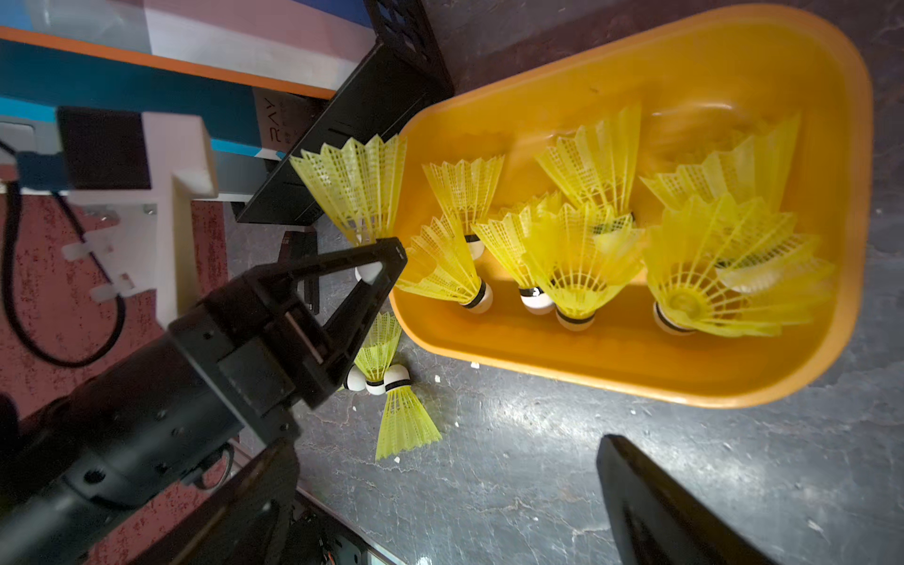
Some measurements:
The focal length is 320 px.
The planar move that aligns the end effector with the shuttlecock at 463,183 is ten millimetres to the right and forty-two millimetres up.
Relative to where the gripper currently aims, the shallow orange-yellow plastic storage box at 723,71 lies one hundred thirty-six millimetres to the right and one hundred two millimetres up.
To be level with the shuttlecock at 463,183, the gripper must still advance one hundred sixty-eight millimetres.
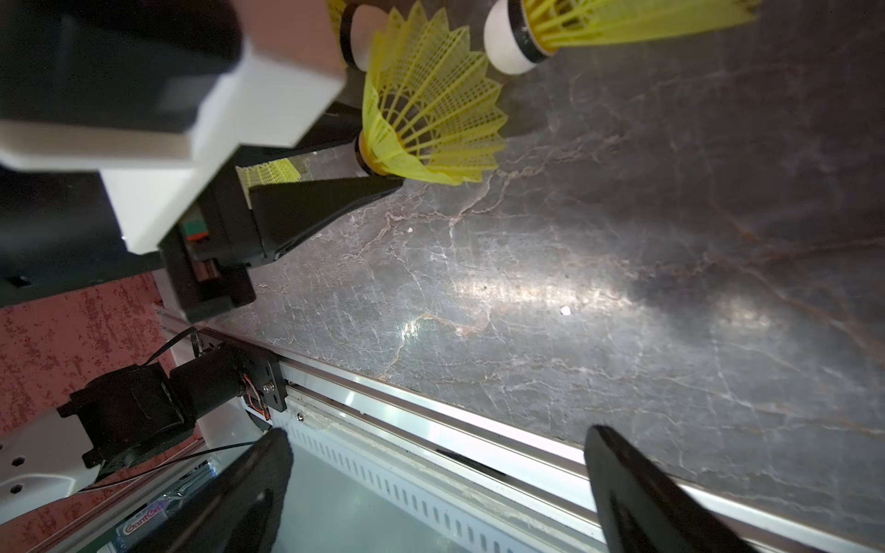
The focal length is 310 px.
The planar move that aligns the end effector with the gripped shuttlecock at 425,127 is six millimetres to the left and seventy-nine millimetres up.
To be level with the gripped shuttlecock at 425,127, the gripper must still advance eighty-three millimetres.
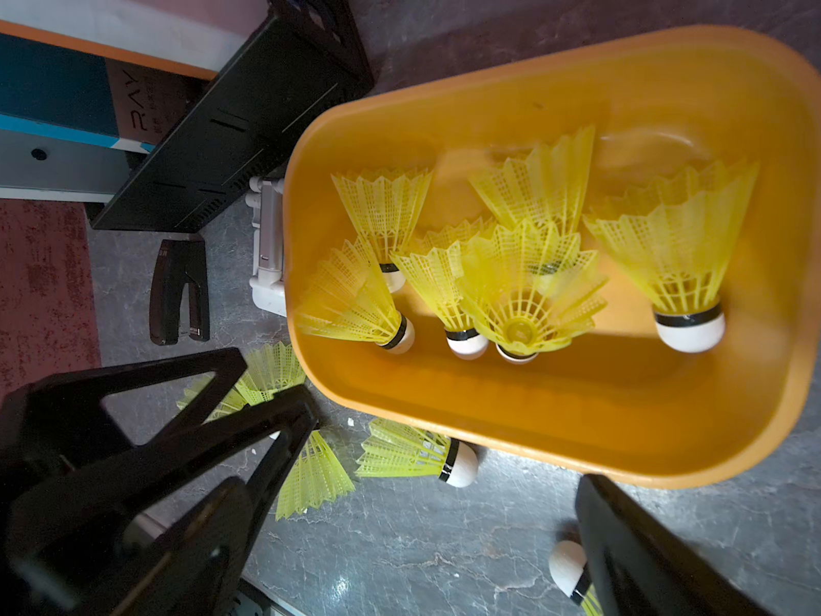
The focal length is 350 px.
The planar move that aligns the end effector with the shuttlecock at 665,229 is one hundred millimetres to the right and fifty millimetres up.
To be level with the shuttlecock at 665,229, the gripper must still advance seventy-three millimetres.
